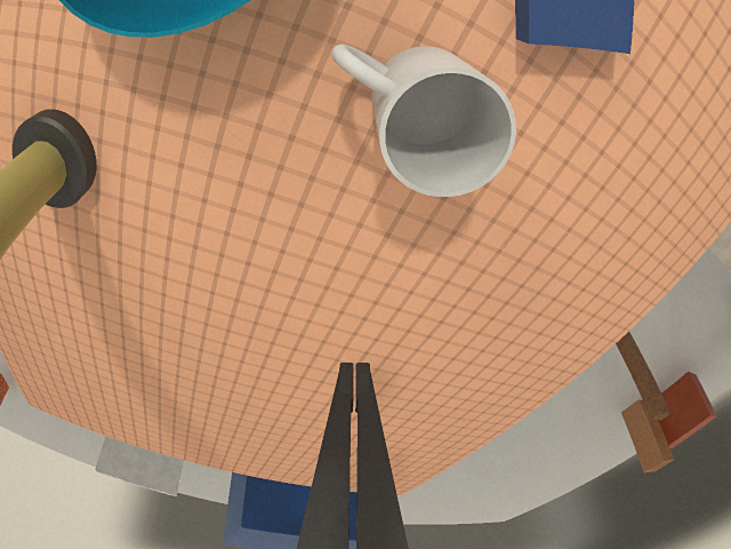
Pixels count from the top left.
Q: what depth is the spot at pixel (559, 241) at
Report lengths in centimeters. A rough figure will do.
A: 34 cm
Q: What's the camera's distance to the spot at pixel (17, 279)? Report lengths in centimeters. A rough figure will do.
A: 35 cm
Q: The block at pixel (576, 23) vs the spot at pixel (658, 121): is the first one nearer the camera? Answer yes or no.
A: yes
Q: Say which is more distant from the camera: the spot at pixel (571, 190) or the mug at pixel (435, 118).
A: the spot at pixel (571, 190)
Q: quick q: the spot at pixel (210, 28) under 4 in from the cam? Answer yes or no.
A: no
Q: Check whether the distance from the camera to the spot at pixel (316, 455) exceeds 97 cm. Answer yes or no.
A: no
